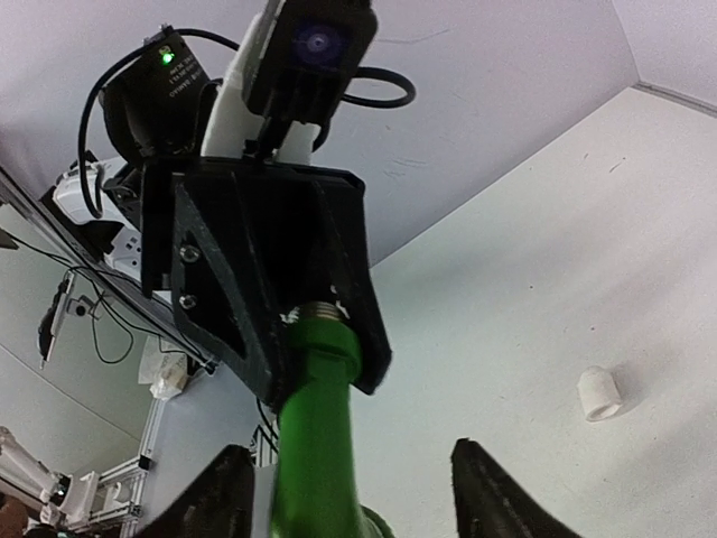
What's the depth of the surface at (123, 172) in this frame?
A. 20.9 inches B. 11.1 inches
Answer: B
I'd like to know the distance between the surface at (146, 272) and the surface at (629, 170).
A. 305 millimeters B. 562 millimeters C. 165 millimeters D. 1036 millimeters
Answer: B
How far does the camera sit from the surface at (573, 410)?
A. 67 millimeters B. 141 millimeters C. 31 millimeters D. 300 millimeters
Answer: D
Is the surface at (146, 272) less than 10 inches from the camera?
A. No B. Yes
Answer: B
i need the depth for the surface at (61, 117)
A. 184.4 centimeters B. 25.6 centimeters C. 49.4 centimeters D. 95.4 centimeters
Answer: C
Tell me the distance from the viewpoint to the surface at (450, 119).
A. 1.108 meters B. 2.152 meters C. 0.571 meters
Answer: C
